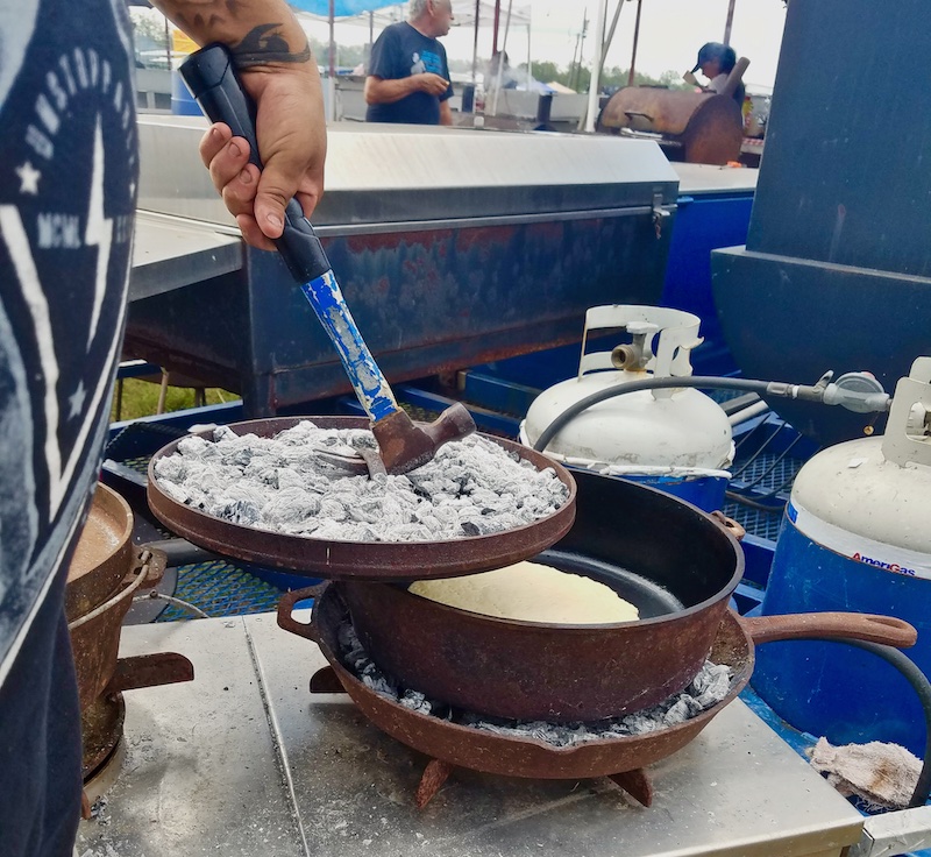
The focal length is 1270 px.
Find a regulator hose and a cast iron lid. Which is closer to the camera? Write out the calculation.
Regulator hose: at (729, 383), depth ≈ 144.1 cm
Cast iron lid: at (360, 553), depth ≈ 90.6 cm
Depths: 90.6 < 144.1
Answer: cast iron lid
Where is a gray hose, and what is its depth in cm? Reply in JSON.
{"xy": [645, 387], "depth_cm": 144.3}
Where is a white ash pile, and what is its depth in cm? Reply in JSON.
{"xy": [357, 501], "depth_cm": 96.9}
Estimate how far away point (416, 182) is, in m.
1.634
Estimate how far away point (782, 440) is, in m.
2.153
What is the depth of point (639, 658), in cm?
94.9
